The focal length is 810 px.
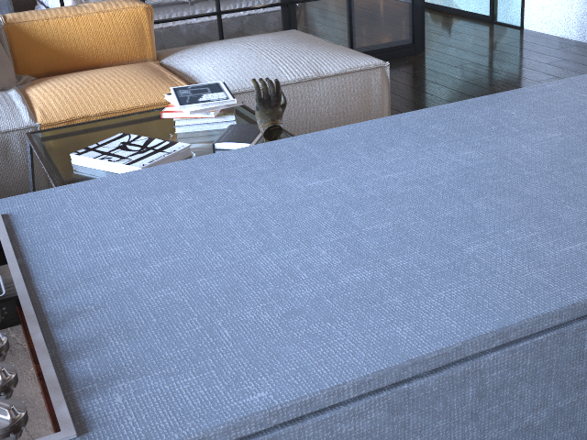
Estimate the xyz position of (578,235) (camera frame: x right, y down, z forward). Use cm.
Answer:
(31, 2, 87)

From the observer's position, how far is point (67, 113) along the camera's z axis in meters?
3.22

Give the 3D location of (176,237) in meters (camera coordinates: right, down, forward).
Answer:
(-0.13, 0.02, 0.94)

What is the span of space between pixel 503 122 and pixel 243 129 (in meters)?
1.49

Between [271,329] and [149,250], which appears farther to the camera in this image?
[149,250]

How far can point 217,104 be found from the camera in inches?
107

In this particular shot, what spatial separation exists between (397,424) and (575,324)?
0.66ft

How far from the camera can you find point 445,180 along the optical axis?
1044mm

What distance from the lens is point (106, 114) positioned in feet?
10.6

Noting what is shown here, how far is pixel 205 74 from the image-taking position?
3.65 meters

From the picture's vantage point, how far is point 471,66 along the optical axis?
16.1ft

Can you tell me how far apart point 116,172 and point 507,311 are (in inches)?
72.9

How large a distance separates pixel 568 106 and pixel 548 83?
141 mm

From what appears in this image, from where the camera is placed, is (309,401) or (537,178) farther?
(537,178)

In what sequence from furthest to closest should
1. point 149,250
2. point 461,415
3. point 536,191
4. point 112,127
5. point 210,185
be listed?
point 112,127 > point 210,185 > point 536,191 > point 149,250 > point 461,415

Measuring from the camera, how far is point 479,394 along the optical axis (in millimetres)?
733

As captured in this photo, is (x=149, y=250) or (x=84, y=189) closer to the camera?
(x=149, y=250)

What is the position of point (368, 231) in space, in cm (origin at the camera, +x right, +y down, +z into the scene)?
(8, 1, 92)

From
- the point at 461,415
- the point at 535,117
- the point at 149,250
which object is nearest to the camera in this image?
the point at 461,415

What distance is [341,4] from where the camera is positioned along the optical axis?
16.3 feet

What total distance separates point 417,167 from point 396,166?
0.03 m

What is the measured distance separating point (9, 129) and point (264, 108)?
119 centimetres

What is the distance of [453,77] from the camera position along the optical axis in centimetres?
471
